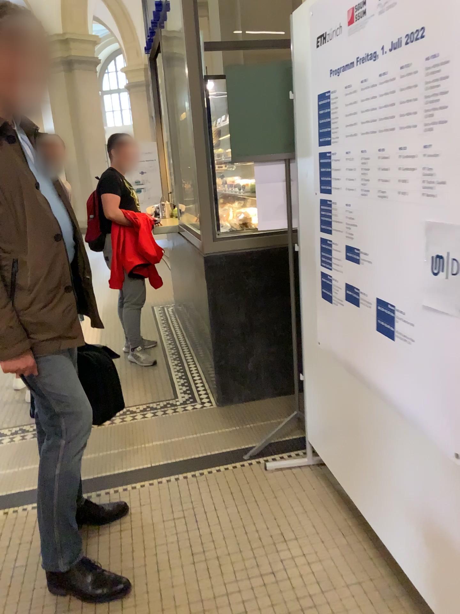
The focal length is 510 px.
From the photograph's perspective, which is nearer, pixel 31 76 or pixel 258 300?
pixel 31 76

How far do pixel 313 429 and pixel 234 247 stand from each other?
3.67 feet

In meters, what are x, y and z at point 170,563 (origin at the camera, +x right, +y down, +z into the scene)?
(-0.23, 0.96, 1.90)

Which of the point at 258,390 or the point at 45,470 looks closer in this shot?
the point at 45,470

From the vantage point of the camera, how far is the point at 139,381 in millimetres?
3656

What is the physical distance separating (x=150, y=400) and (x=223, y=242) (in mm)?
1168

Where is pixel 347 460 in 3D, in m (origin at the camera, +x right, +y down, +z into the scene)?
(0.44, 0.59, 1.94)

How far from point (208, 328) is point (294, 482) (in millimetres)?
1075

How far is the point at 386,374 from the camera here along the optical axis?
1540 mm

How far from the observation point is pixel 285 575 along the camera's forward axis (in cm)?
180

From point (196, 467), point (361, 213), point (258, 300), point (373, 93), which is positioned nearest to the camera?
point (373, 93)

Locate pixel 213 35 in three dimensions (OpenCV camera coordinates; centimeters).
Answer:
(-10, -154, 293)

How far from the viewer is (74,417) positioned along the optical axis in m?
1.76

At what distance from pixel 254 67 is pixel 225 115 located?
0.51m

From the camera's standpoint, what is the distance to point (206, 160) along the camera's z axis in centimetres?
272

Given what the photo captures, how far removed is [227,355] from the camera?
3035mm

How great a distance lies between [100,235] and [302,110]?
7.78 ft

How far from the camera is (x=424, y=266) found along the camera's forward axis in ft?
4.14

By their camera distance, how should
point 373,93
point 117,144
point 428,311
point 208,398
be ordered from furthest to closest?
point 117,144, point 208,398, point 373,93, point 428,311

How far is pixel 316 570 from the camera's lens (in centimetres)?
181

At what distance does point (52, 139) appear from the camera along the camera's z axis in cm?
182

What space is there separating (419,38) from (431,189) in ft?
1.13
